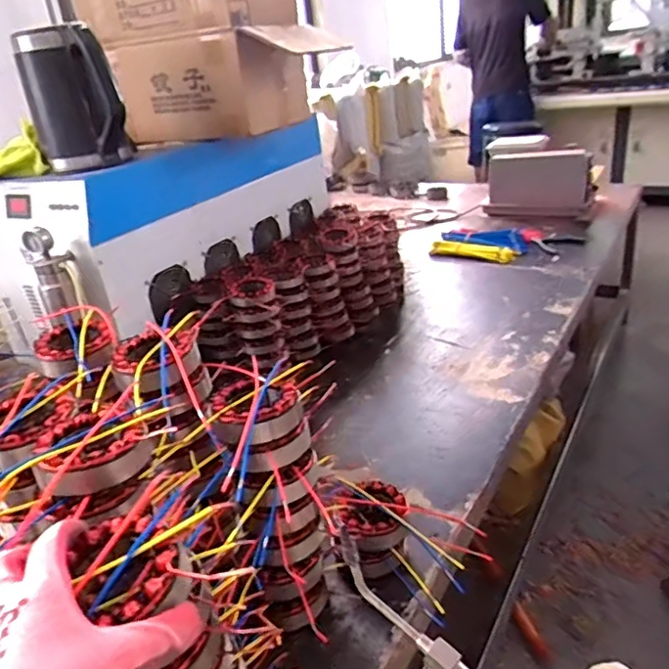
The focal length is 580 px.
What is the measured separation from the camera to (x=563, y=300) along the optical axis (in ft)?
4.034

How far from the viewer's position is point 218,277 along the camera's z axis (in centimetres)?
113.5

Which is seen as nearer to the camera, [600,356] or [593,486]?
[593,486]

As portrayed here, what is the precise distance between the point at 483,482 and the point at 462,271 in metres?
0.814

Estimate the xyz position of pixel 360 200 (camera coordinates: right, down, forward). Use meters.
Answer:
(0.100, -0.515, 2.223)

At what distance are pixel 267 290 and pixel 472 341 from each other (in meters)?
0.421

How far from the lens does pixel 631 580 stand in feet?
4.003

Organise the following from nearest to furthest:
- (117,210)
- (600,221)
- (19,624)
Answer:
(19,624)
(117,210)
(600,221)

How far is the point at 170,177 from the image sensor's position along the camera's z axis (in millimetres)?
1071

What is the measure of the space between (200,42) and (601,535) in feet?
4.516

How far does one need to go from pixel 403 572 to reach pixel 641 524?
3.307 feet

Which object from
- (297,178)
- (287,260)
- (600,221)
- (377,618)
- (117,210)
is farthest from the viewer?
(600,221)

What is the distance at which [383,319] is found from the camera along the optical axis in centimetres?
130.6

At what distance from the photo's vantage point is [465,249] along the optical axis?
1530 millimetres

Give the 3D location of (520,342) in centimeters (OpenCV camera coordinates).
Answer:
(36.1, 1.6, 111.6)

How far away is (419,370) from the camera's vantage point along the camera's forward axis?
1.107 meters

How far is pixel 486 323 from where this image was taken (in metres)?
1.297

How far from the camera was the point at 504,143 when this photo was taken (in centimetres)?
176.5

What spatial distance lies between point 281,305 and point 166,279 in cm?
22.1

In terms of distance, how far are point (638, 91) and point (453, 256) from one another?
155.0 cm

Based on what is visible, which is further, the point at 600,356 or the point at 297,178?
the point at 600,356

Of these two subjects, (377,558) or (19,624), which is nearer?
(19,624)

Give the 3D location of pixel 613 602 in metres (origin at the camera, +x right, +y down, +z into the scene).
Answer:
(0.575, 0.551, 1.186)
